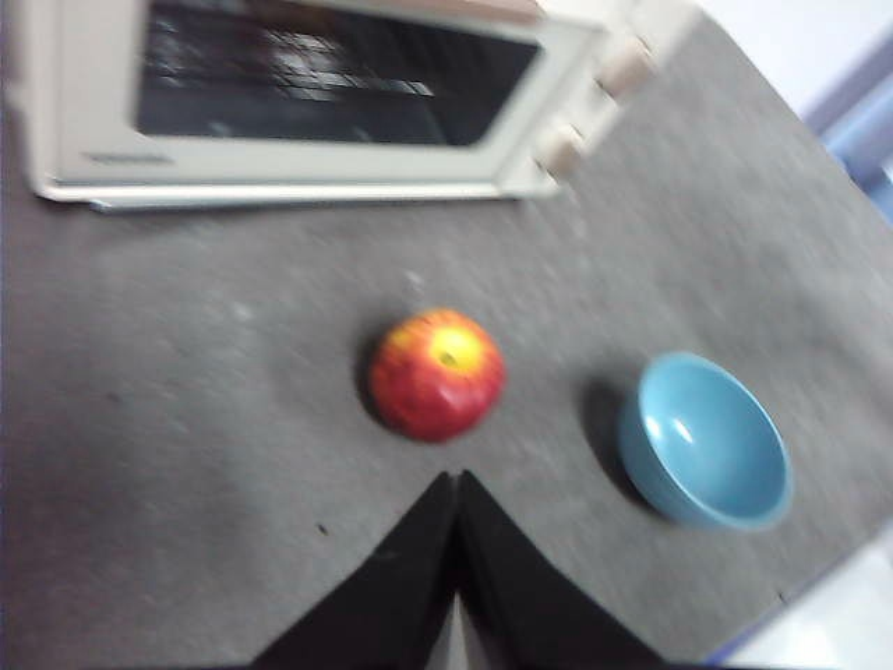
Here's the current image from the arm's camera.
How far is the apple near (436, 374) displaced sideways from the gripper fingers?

Left 1.3 cm

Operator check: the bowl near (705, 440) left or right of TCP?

Right

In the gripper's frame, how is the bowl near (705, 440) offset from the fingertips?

Right 18.4 cm / down 16.8 cm / forward 31.2 cm

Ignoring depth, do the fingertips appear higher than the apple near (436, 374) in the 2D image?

No

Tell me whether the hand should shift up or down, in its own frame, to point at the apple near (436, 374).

Down

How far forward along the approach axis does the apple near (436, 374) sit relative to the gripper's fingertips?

21.5 cm

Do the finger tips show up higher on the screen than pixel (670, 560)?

Yes

